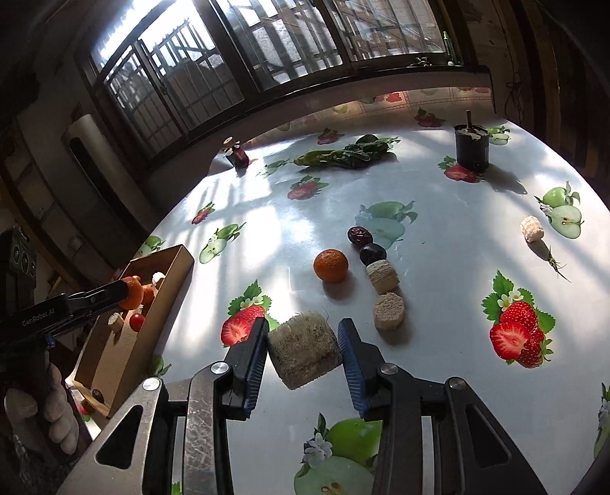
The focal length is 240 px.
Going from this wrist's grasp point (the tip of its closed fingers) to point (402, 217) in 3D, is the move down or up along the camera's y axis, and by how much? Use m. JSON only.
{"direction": "up", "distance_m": 0.091}

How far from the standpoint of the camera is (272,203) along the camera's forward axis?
398 mm

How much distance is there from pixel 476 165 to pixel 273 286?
341 millimetres

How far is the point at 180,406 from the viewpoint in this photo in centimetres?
6.0

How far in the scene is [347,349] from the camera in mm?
97

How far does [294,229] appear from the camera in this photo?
319 mm

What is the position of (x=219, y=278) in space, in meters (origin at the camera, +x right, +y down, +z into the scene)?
(-0.114, 0.022, 0.311)

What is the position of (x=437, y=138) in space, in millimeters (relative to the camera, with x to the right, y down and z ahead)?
(273, -250, 364)

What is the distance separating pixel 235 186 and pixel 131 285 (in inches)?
16.51

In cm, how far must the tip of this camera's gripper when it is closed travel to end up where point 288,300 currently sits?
11.1

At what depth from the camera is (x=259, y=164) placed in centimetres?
59.6

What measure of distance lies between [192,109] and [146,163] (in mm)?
737

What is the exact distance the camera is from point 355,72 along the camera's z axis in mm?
897

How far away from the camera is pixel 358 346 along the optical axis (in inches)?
3.53

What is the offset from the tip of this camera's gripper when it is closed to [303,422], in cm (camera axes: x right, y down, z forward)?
(0.0, 8.6, 2.0)

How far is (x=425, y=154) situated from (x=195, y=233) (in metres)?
0.472

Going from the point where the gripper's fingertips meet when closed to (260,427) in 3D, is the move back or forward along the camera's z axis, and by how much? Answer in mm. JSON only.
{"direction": "forward", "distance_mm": 26}

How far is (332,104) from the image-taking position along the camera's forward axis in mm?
1025

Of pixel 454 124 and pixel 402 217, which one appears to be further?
pixel 454 124

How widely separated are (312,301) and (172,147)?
6.382 ft

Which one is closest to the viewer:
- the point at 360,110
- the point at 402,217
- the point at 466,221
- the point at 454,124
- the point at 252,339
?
the point at 252,339

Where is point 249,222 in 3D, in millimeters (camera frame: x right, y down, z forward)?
(-88, -67, 382)

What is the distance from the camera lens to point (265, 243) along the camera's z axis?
32.3cm

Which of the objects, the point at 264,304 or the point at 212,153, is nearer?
the point at 264,304

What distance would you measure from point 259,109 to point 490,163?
1.251 metres

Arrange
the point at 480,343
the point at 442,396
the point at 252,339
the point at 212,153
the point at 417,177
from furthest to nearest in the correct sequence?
the point at 212,153
the point at 417,177
the point at 480,343
the point at 252,339
the point at 442,396

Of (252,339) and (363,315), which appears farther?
(363,315)
